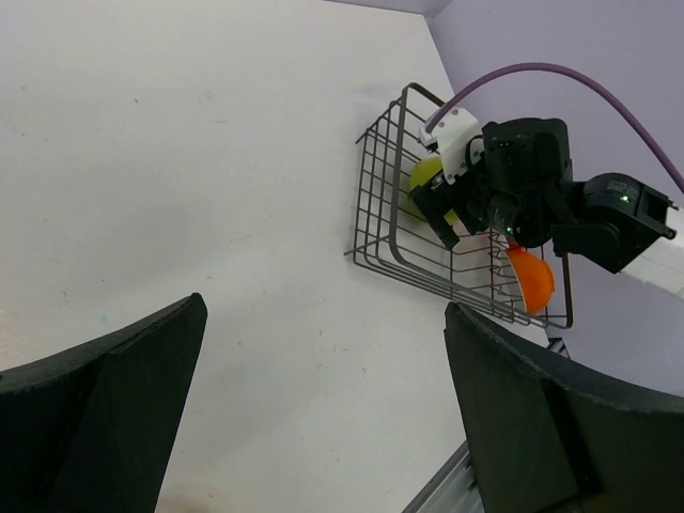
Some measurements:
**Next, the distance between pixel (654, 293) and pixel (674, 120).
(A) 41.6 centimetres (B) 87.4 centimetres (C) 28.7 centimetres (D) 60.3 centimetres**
C

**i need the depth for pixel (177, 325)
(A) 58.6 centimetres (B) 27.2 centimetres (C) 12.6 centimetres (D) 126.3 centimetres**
C

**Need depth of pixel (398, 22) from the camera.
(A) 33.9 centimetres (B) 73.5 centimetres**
B

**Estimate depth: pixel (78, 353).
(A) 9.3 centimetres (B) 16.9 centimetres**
A

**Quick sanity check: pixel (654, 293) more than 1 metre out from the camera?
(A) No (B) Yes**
A

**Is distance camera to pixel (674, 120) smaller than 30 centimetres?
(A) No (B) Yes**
A

